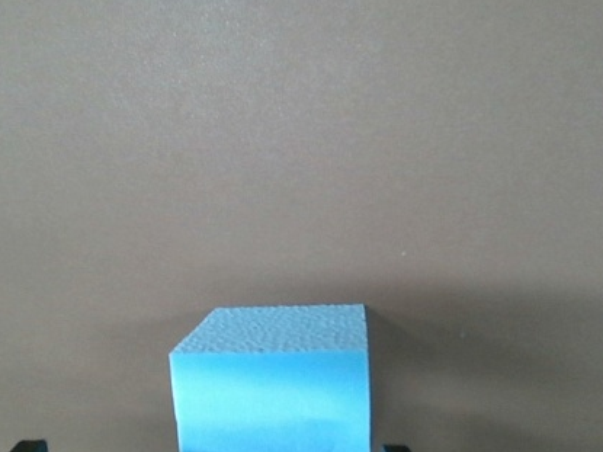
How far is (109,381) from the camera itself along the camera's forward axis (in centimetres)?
22.7

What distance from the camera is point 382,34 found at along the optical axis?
20.9cm

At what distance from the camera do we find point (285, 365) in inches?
6.02

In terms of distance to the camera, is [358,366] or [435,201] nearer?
[358,366]

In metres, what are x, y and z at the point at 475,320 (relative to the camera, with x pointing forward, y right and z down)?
(0.214, 0.065, 0.036)

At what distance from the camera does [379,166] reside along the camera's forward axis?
0.213 m

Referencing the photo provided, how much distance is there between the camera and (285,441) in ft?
0.505

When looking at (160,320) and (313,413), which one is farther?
(160,320)

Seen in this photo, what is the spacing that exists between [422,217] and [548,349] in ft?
0.223

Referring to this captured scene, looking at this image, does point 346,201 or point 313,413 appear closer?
point 313,413

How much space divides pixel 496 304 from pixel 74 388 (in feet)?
0.569

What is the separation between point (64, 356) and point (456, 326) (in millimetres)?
160

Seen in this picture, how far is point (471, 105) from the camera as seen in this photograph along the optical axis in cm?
20.9

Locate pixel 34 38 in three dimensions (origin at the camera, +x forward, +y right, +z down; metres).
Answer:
(0.218, -0.106, -0.074)

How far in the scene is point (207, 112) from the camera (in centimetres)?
21.6

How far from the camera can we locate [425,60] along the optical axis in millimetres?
209

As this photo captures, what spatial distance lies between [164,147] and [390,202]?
3.51 inches

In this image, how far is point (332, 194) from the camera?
0.215 metres

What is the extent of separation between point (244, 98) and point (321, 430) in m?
0.124

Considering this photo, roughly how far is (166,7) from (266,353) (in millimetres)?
139

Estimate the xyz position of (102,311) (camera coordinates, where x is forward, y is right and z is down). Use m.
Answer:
(0.225, -0.082, 0.035)
